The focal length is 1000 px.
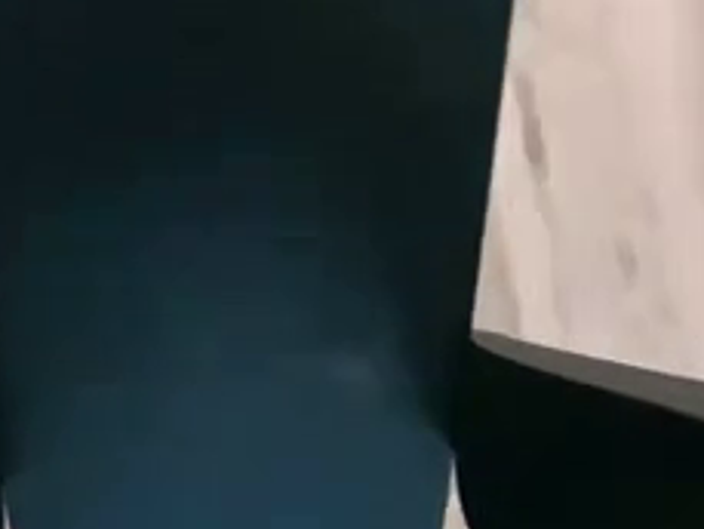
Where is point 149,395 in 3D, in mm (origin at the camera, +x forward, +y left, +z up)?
(97, 20, -13)

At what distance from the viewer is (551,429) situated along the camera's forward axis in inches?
3.63

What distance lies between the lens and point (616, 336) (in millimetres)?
267

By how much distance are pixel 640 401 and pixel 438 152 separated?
0.026 meters

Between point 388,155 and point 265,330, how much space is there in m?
0.021

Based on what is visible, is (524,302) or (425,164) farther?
(524,302)

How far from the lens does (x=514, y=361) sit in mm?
95

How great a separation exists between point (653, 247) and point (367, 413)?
0.176 metres

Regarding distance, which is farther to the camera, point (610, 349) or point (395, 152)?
point (610, 349)

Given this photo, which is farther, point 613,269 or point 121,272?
point 613,269

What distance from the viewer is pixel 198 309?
0.094 m

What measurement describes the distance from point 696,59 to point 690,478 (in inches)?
7.69

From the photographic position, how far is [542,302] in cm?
26.1

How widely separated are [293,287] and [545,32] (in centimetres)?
16.8

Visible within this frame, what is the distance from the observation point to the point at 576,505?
9.0 centimetres

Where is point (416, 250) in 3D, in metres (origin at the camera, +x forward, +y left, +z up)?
(0.096, -0.005, 0.001)

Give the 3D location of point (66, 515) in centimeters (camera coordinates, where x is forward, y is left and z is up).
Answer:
(10.2, 3.0, -2.7)

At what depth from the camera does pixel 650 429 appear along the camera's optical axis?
0.081 meters

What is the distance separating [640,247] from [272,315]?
0.602 ft

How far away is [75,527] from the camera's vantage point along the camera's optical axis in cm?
10.3

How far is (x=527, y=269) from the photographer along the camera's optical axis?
259 mm
